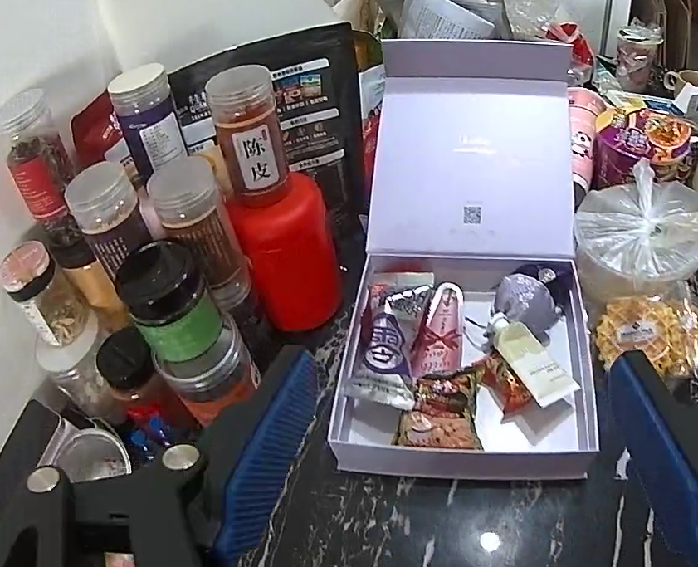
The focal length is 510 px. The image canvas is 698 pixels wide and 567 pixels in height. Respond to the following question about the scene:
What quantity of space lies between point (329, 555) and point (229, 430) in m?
0.357

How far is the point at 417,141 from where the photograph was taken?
1.820 ft

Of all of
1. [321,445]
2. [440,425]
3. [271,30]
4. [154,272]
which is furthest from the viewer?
[271,30]

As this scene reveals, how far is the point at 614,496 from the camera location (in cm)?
37.6

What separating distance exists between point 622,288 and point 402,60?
1.175 feet

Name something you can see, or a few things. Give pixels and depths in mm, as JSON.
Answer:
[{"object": "purple snack sachet", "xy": [383, 352], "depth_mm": 431}, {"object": "pink ribboned pack", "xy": [441, 331], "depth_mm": 516}, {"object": "red-orange packets", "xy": [445, 410], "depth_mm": 434}, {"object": "grey-purple pouch", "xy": [528, 306], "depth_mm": 467}, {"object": "lilac gift box", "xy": [461, 460], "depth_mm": 389}, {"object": "cream tube", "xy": [540, 364], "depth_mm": 432}]

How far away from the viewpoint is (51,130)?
380 millimetres

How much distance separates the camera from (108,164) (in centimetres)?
38.9

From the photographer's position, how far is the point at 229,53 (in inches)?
18.17

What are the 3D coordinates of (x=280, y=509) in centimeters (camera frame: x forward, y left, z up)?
(42.6, 6.9, -20.2)

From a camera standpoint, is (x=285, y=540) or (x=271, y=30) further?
(x=271, y=30)

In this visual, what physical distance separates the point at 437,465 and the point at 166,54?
1.629 feet

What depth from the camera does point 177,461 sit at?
0.089 metres

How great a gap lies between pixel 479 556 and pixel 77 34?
0.596 metres

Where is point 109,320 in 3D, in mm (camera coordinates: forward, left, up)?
(468, 239, -42)

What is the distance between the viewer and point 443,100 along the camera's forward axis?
55.9 cm

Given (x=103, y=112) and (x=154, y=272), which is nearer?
(x=154, y=272)

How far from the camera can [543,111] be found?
528 millimetres
